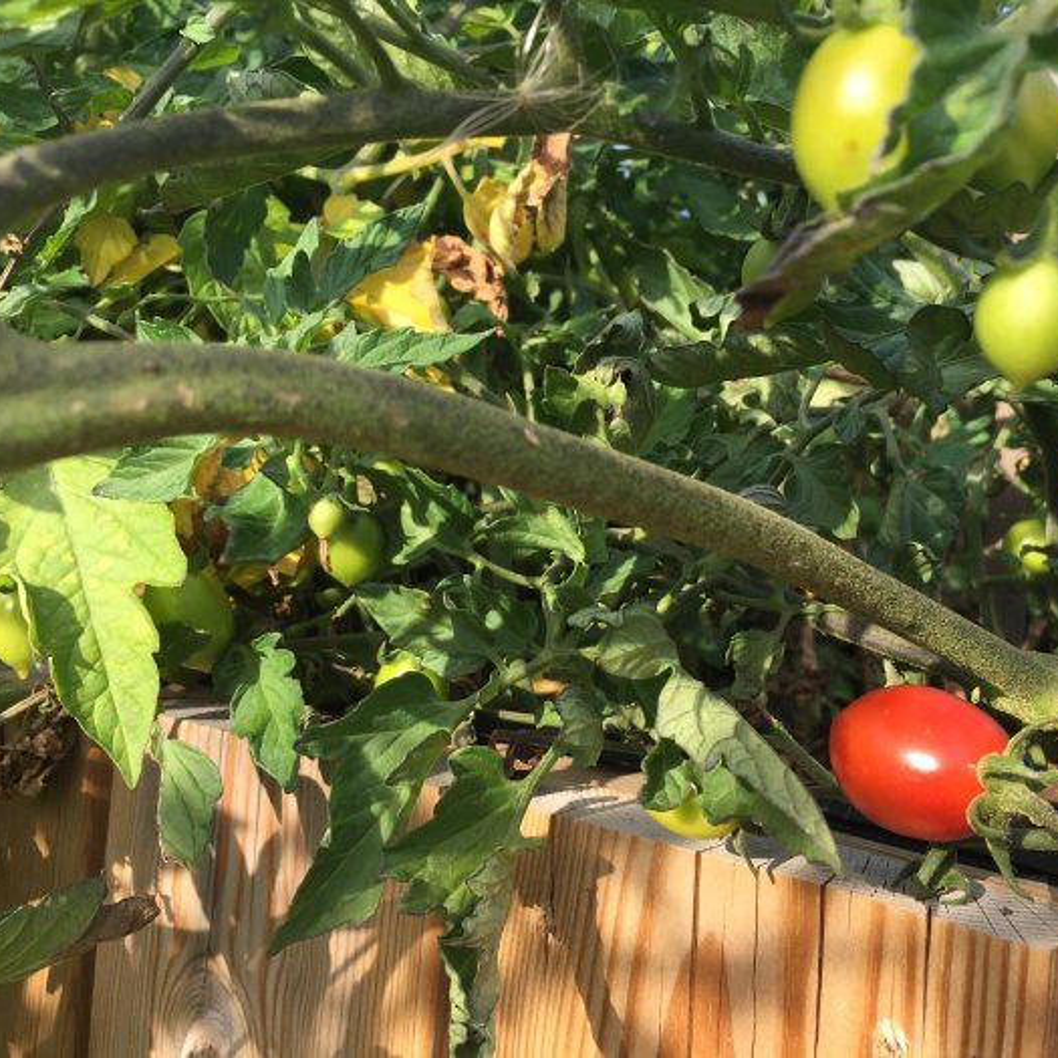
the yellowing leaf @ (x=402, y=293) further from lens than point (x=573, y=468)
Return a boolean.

True

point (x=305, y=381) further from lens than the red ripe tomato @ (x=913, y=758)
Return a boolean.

False

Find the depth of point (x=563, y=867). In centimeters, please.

Estimated at 73 cm.

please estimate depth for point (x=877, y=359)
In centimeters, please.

Roughly 64 cm.

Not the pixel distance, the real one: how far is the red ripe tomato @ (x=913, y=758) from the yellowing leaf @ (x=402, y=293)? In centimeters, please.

That's roughly 29 cm.

